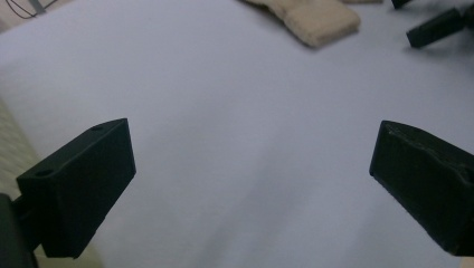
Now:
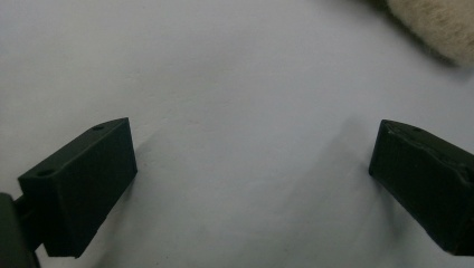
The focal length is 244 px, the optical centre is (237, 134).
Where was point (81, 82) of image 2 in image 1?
[149, 191]
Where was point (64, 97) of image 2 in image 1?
[140, 203]
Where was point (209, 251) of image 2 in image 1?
out of view
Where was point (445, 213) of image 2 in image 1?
on the gripper
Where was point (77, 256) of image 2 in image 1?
on the gripper
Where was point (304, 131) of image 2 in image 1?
[289, 216]
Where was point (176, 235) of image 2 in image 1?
out of view
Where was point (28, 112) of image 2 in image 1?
[120, 214]
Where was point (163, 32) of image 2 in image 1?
[196, 152]
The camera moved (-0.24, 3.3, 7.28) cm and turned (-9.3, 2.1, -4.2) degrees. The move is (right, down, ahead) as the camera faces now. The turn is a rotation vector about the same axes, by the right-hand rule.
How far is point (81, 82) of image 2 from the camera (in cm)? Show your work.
Same point in image 1: (149, 191)
Lens distortion: small
Corrected for the turn = (149, 191) rotated by (9.3, -2.1, 4.2) degrees = (138, 144)
Shift in y = 144 - 82 = 62 px
Pixels from centre = 144 - 134 = 10 px
Depth = (focal length * move down - pixels from centre * move ahead) / shift = (244 * 3.3 - 10 * 7.28) / 62 = (805.2 - 72.8) / 62 = 732.4 / 62 = 11.8 cm
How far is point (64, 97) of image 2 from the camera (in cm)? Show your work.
Same point in image 1: (140, 203)
Lens distortion: small
Corrected for the turn = (140, 203) rotated by (9.3, -2.1, 4.2) degrees = (129, 155)
Shift in x = 129 - 64 = 65 px
Pixels from centre = 129 - 237 = -108 px
Depth = (focal length * move right - pixels from centre * move ahead) / shift = (244 * (-0.24) - (-108) * 7.28) / 65 = (-58.56 - (-786.24)) / 65 = 727.68 / 65 = 11.2 cm
